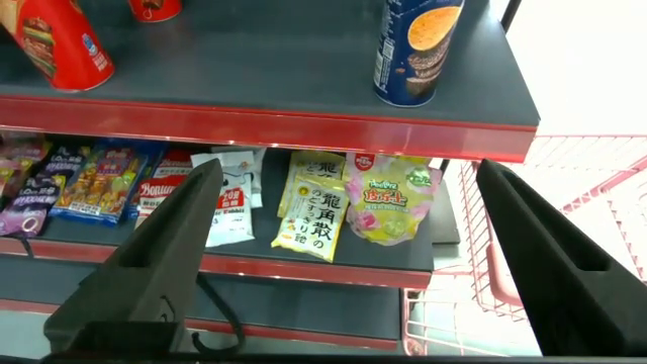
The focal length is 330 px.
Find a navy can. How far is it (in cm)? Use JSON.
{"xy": [419, 21], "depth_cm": 26.3}
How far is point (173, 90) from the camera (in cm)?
35.6
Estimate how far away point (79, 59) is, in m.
0.342
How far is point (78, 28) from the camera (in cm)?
33.1
